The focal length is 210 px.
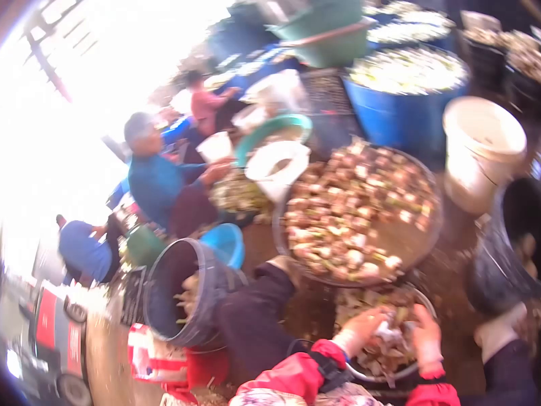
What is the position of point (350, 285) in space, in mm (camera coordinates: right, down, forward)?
(244, 254, 575)

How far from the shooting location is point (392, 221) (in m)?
0.592

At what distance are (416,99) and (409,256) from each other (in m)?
0.575

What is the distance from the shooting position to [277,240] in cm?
76.1

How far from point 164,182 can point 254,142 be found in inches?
29.11

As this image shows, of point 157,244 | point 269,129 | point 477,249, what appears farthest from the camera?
point 269,129

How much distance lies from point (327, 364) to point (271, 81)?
6.979 feet

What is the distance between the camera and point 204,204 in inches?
40.97

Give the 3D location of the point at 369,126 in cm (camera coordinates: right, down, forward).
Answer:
(47.7, -37.8, 89.6)

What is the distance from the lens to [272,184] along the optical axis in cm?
89.2

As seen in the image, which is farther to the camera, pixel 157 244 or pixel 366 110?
pixel 157 244

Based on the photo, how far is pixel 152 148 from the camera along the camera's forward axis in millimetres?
989

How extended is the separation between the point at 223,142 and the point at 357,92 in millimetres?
1161

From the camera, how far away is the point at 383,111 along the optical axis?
75.8cm

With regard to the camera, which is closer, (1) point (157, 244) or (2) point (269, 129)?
(1) point (157, 244)

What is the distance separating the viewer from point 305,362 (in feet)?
1.004

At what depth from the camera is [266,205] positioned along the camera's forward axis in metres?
1.166

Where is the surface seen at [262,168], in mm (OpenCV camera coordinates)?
(-42, -178, 1064)

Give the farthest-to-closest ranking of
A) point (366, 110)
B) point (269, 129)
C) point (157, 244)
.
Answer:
point (269, 129) → point (157, 244) → point (366, 110)

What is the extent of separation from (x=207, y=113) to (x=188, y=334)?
1.913 m

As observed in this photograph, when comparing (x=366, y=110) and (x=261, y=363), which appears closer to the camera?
(x=261, y=363)

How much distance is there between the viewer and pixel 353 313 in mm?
539

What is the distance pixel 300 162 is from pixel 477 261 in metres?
0.805
